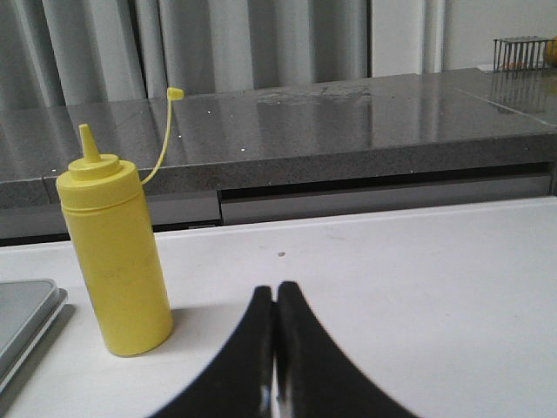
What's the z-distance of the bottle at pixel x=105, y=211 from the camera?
Somewhere near 330 mm.
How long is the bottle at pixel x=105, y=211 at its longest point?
Around 203 mm, longest side.
